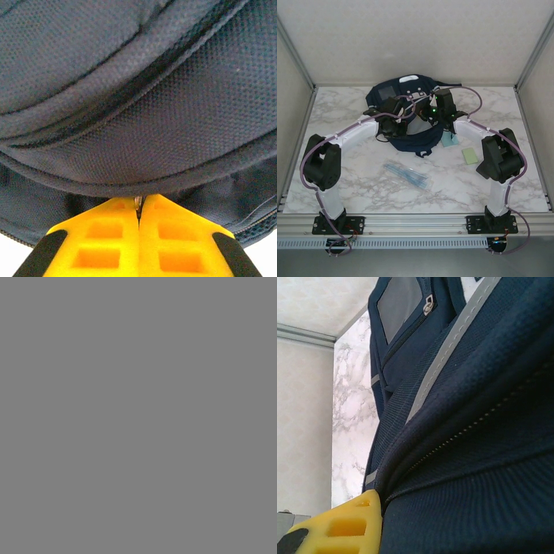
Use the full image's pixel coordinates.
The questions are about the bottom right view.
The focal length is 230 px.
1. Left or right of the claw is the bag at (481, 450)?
Right.
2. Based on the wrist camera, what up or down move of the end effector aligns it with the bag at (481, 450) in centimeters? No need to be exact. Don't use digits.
Up by four centimetres.
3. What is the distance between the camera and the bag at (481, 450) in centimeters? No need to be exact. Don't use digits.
Six centimetres.
